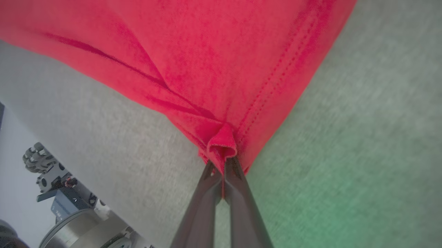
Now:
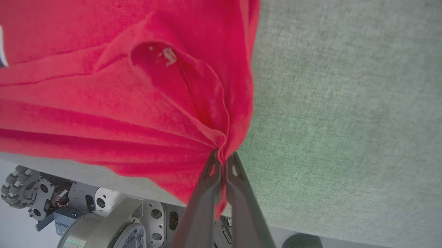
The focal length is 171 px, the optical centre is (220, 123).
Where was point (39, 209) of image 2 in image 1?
[48, 181]
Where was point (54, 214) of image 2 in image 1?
[58, 191]
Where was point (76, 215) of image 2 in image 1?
[75, 201]
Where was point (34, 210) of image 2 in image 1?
[43, 179]
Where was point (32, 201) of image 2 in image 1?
[46, 171]
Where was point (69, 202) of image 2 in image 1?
[76, 185]
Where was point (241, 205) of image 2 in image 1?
on the gripper
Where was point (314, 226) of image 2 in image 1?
out of view
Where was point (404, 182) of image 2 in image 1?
out of view
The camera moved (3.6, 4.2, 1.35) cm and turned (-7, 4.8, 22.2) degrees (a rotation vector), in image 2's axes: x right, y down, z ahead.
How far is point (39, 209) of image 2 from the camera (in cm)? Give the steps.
Match in image 1: (48, 181)
Lens distortion: too large to triangulate
Depth by eye ≈ 32.0 cm
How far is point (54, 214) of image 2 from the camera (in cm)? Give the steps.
Match in image 1: (58, 191)
Lens distortion: too large to triangulate
Depth by eye ≈ 32.6 cm
